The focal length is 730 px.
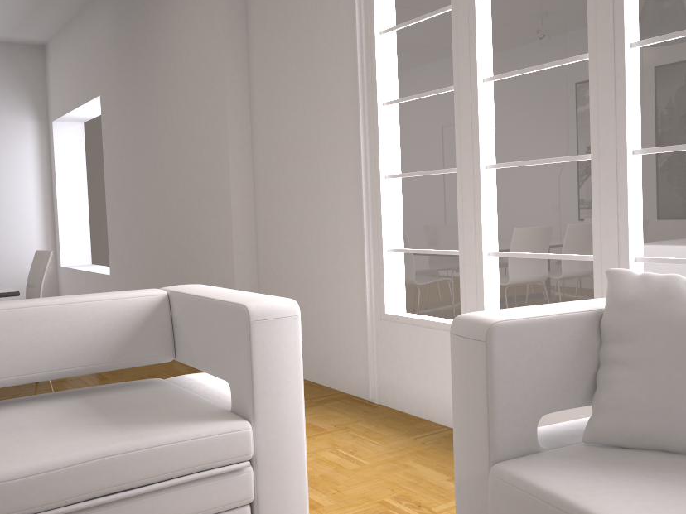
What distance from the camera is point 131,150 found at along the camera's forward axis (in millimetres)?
7163

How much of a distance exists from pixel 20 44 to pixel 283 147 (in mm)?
6564

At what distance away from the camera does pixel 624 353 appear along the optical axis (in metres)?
1.82

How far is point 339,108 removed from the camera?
438 centimetres

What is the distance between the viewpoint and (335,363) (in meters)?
4.60

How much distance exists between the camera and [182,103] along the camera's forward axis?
19.6 feet

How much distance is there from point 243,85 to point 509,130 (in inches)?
103

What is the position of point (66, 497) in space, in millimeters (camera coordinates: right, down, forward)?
(-699, 610, 1898)

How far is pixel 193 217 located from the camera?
5.94 metres

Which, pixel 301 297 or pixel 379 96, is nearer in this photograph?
pixel 379 96

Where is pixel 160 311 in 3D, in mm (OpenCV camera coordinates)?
(-658, 197, 2679)

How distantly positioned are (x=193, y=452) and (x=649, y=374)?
123 cm

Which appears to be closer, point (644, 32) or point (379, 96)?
point (644, 32)

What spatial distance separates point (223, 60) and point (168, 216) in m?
1.69

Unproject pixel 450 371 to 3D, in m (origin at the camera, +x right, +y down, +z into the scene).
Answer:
(0.54, 0.57, 3.69)

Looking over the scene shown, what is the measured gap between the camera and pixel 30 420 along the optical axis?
223cm

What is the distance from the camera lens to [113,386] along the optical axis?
2.68m

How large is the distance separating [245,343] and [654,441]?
114 cm

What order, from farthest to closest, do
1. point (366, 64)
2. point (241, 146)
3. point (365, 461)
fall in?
point (241, 146) → point (366, 64) → point (365, 461)

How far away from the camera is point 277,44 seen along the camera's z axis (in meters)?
4.96

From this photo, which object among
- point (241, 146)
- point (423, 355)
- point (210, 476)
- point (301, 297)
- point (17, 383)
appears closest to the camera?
point (210, 476)

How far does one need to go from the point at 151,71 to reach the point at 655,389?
5.74 m
